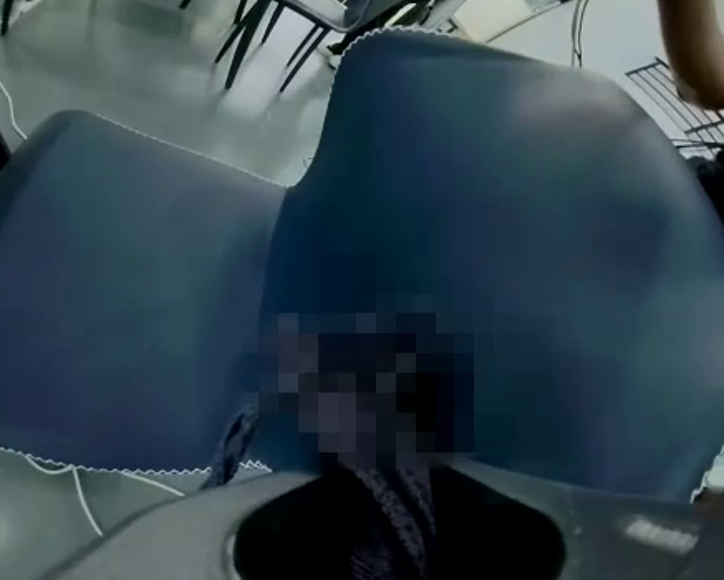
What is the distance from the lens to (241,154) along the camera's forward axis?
3.047ft

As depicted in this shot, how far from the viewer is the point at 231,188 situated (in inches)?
12.53

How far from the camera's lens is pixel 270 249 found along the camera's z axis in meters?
0.325

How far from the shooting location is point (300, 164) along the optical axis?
109.6cm

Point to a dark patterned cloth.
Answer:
(390, 534)

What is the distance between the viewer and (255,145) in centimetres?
97.8

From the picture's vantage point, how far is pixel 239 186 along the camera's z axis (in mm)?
327

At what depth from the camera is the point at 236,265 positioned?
301 mm
